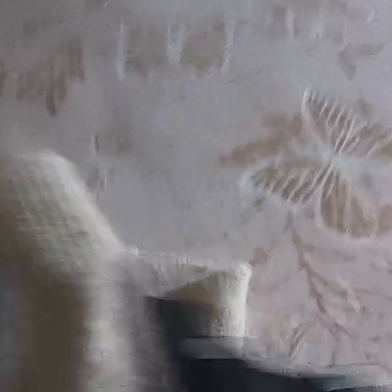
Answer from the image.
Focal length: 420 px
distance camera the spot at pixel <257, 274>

Around 10in.

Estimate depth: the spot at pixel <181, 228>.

Around 11in.

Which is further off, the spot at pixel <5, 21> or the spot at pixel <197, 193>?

The spot at pixel <5, 21>.

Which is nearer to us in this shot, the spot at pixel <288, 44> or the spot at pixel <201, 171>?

The spot at pixel <201, 171>.

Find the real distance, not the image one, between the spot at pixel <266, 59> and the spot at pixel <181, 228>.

Around 7in.

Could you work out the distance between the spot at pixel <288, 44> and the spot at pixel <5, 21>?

Around 14in.

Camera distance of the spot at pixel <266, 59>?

Around 15in.

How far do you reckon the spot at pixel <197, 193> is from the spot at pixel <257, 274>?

Around 3in.

